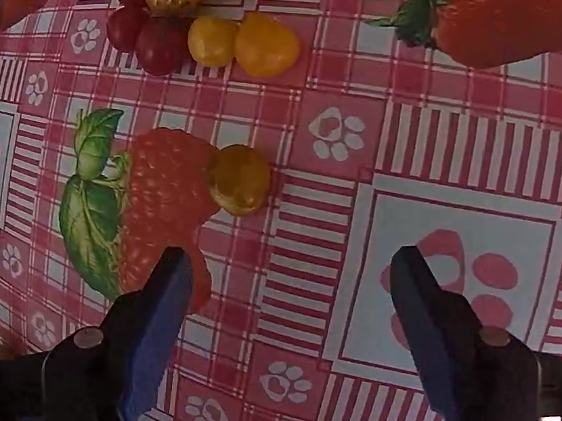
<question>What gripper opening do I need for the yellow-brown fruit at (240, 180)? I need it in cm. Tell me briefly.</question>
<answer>I'd put it at 2.0 centimetres.</answer>
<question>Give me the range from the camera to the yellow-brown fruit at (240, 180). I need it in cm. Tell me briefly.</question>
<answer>It's 13.3 centimetres away.</answer>
